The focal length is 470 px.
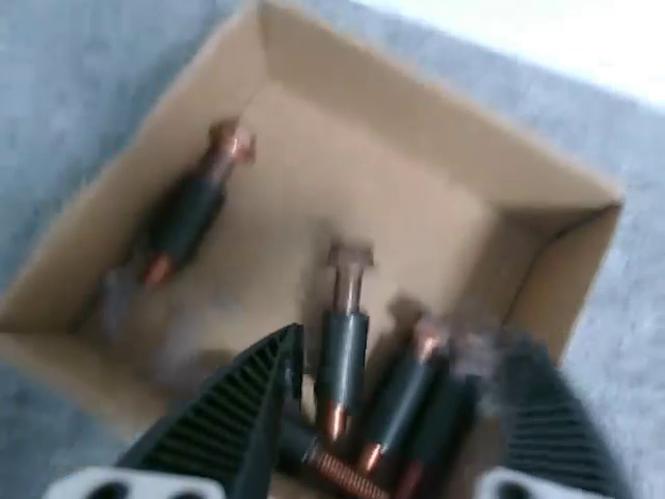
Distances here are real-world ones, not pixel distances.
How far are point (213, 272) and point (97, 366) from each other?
0.172ft

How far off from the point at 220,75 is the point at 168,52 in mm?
54

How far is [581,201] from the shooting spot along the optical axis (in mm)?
176

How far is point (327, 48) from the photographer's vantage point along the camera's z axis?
0.172 metres

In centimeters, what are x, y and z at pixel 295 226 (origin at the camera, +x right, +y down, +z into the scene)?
(-2.1, -1.0, 19.9)

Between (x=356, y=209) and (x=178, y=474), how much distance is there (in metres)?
0.141

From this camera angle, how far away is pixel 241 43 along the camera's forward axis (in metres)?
0.179

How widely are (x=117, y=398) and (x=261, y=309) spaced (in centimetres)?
6.2

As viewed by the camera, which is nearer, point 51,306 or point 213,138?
point 51,306

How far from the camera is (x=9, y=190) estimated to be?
189mm

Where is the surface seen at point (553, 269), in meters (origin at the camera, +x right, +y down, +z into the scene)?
(0.081, 0.008, 0.184)

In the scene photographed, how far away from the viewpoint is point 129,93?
0.206m

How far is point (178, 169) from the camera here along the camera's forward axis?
0.185 metres

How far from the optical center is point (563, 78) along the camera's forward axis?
0.236 metres

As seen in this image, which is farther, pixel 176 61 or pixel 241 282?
pixel 176 61

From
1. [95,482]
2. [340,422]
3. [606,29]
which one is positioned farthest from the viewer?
[606,29]

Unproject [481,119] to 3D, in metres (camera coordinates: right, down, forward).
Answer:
(0.048, -0.046, 0.164)

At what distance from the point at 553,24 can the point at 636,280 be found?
123mm

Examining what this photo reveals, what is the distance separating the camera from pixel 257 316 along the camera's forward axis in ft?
0.615

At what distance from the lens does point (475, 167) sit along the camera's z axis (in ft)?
0.629

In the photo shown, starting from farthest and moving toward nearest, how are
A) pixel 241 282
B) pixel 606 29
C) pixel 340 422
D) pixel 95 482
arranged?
pixel 606 29 > pixel 241 282 > pixel 340 422 > pixel 95 482

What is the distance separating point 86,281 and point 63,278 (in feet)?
0.047

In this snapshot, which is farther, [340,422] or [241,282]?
[241,282]
